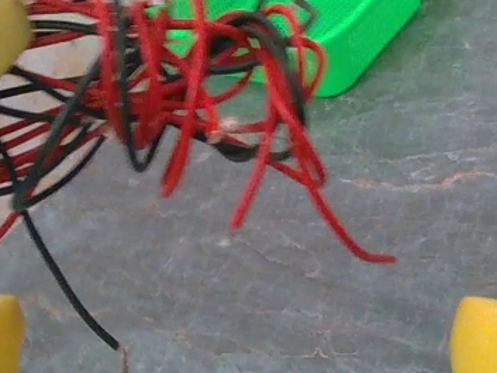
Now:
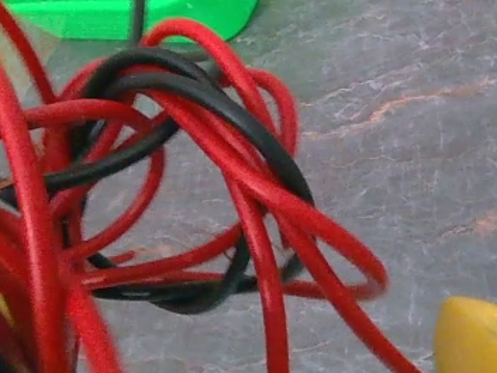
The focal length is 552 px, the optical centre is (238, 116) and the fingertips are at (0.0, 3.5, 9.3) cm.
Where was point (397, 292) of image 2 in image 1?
[433, 326]
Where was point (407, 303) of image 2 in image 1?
[440, 336]
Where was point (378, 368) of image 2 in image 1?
out of view
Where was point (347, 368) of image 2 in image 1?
out of view
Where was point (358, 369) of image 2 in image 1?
out of view
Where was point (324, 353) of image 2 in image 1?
[358, 360]
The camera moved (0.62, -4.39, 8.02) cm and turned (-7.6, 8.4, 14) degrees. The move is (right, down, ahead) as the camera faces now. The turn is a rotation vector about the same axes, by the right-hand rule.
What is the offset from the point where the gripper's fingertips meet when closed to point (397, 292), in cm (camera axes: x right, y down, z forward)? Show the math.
In image 1: (433, 326)
Lens distortion: small
With the camera's turn undone = (433, 326) rotated by (7.6, -8.4, -14) degrees = (374, 200)
Parallax in y = 200 - 292 = -92 px
Pixels from centre = 200 - 116 = 84 px
Depth = (focal length * move down - pixels from centre * move ahead) / parallax = (552 * (-4.39) - 84 * 8.02) / (-92) = (-2423.28 - 673.68) / (-92) = -3096.96 / (-92) = 33.7 cm
Right of the camera ≈ 9.8 cm
Down from the camera ≈ 10.8 cm
From the fingertips = (right, down, depth) - fingertips = (9.8, 10.8, 33.7) - (0.0, 3.5, 9.3) = (9.8, 7.3, 24.4) cm
If I closed now, would that point be between the fingertips? no
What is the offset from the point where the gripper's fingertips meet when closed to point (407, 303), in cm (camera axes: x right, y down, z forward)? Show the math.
In image 1: (440, 336)
Lens distortion: small
With the camera's turn undone = (440, 336) rotated by (7.6, -8.4, -14) degrees = (382, 207)
Parallax in y = 207 - 303 = -96 px
Pixels from centre = 207 - 116 = 91 px
Depth = (focal length * move down - pixels from centre * move ahead) / parallax = (552 * (-4.39) - 91 * 8.02) / (-96) = (-2423.28 - 729.82) / (-96) = -3153.1 / (-96) = 32.8 cm
Right of the camera = (x - centre x) * depth / focal length = (407 - 238) * 32.8 / 552 = 10.0 cm
Down from the camera = (y - centre y) * depth / focal length = (303 - 116) * 32.8 / 552 = 11.1 cm
From the fingertips = (right, down, depth) - fingertips = (10.0, 11.1, 32.8) - (0.0, 3.5, 9.3) = (10.0, 7.6, 23.5) cm
If I closed now, would that point be between the fingertips? no
